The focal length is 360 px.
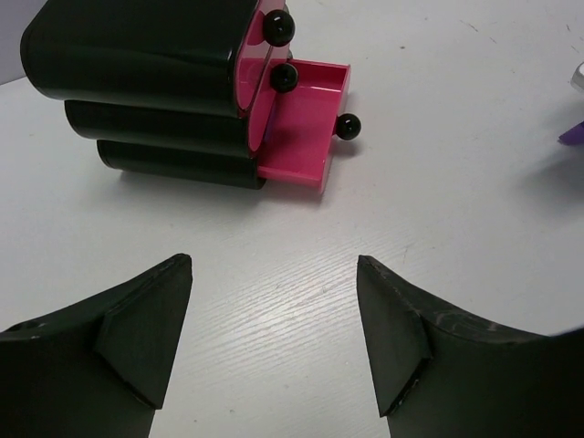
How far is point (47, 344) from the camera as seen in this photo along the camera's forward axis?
6.2 cm

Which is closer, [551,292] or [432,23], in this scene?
[551,292]

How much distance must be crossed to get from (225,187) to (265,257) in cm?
10.5

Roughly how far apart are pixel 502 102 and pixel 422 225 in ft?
0.70

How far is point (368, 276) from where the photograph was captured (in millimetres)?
127

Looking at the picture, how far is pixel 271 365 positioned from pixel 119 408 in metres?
0.27

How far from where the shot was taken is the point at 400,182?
1.371ft

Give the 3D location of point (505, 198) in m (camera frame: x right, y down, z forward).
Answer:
(0.247, -0.027, 0.396)

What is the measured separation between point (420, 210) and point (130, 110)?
31.8cm

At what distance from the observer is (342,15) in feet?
1.83

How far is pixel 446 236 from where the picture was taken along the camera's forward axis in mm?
383

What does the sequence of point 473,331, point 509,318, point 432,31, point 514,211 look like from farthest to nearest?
point 432,31, point 514,211, point 509,318, point 473,331

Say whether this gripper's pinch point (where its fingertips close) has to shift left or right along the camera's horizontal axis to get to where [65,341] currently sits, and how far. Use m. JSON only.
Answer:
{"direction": "left", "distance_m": 0.036}

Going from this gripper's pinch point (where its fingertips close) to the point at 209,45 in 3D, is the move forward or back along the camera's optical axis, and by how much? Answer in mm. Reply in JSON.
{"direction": "forward", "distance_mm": 131}

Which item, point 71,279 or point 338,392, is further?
point 71,279

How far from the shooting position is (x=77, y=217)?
437 mm

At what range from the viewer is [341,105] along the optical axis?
43.0cm

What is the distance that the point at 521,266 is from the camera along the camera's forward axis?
0.36 meters

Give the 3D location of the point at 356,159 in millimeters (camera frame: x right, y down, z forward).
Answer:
(87, -77, 437)

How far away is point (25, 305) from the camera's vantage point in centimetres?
39.3

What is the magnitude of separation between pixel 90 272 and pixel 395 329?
0.40 metres

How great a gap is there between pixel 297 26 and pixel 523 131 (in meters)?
0.36

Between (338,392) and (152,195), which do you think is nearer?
(338,392)

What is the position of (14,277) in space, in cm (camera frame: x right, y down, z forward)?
(-31.3, 6.4, 40.9)

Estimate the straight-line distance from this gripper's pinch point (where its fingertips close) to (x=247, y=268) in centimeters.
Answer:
24.3

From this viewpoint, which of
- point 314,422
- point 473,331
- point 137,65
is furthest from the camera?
point 314,422

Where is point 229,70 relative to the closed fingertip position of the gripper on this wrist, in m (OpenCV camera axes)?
(-0.038, -0.135, 0.128)
